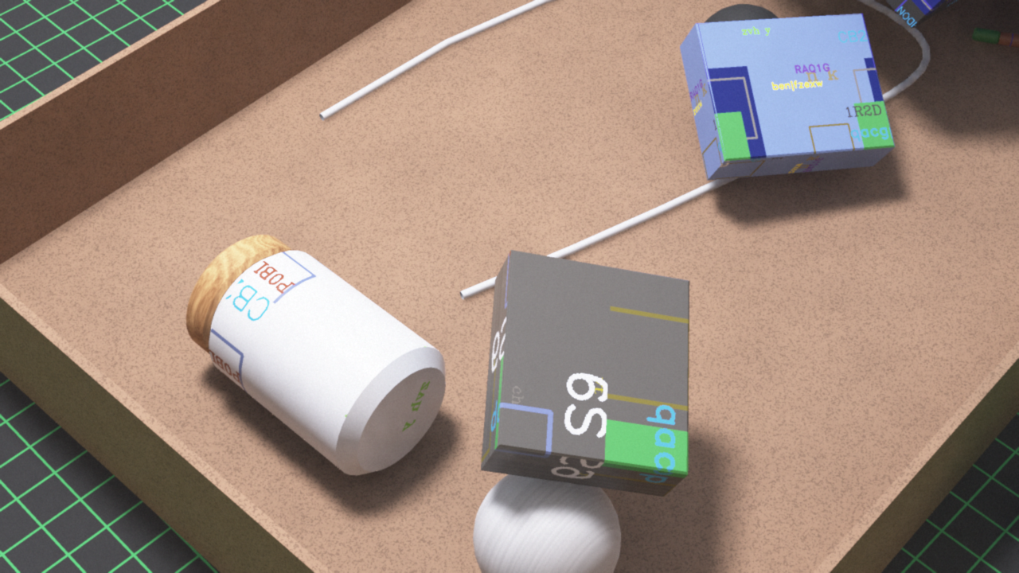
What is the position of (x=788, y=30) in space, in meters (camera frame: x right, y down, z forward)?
(0.135, -0.123, 0.713)

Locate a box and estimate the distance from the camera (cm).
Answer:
[785,95], 70.2 cm

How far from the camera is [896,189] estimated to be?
737mm

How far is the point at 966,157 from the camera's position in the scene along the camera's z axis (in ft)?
2.47

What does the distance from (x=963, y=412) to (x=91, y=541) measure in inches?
13.72

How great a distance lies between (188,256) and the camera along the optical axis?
0.70 m

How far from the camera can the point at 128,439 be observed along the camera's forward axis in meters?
0.58

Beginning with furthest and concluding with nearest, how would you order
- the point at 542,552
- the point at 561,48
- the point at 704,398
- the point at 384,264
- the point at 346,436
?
1. the point at 561,48
2. the point at 384,264
3. the point at 704,398
4. the point at 346,436
5. the point at 542,552

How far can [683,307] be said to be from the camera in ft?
1.86

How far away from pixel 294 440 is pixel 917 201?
32.9 centimetres

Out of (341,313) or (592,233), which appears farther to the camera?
(592,233)

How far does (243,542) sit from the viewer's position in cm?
54.6

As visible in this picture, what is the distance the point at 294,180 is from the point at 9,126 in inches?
5.56

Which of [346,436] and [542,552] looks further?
[346,436]

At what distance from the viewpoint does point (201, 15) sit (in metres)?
0.71

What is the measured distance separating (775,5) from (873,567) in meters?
0.37

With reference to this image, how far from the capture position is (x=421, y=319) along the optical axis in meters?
0.68

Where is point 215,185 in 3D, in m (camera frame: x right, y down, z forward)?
(-0.146, -0.050, 0.732)
